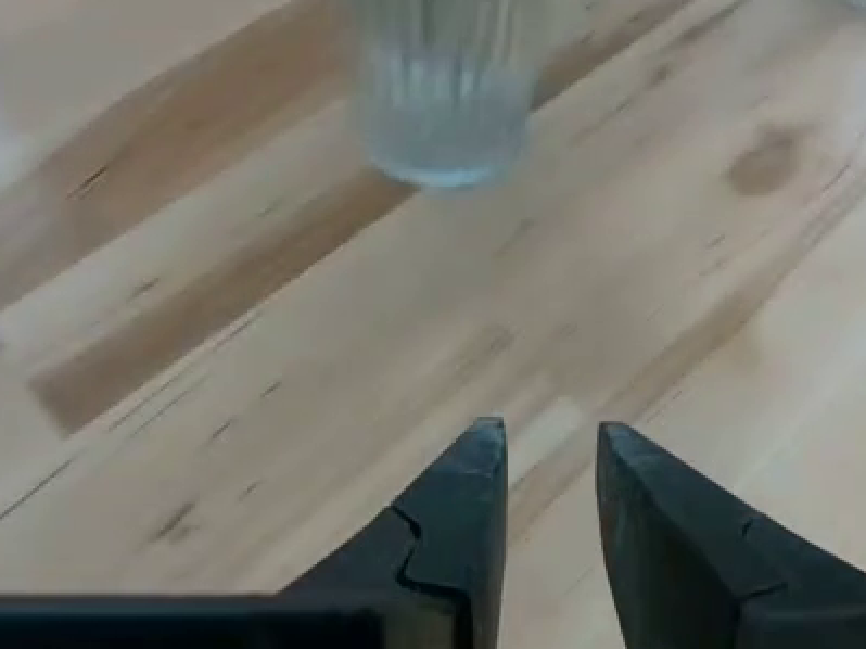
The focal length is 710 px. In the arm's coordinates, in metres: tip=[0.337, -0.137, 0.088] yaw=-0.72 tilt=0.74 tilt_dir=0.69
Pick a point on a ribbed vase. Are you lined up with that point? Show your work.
Ribbed vase: at (437, 59)
Spot straight below the gripper: (487, 526)
Gap right in the picture: about -0.019 m
Gap up in the picture: about 0.103 m
Picture right, in the arm's axes = (cos(yaw), sin(yaw)) = (cos(-0.72), sin(-0.72)) = (0.752, -0.659)
Picture up, in the arm's axes = (-sin(yaw), cos(yaw)) = (0.659, 0.752)
Move = gap right * picture right + gap up * picture up = -0.019 * (0.752, -0.659) + 0.103 * (0.659, 0.752) = (0.054, 0.090) m
New position = tip + move = (0.337, -0.137) + (0.054, 0.090) = (0.391, -0.047) m
Distance to move = sqrt(0.054^2 + 0.090^2) = 0.105 m
Lined up (within 0.02 m)? 0.105 >= 0.02, so no
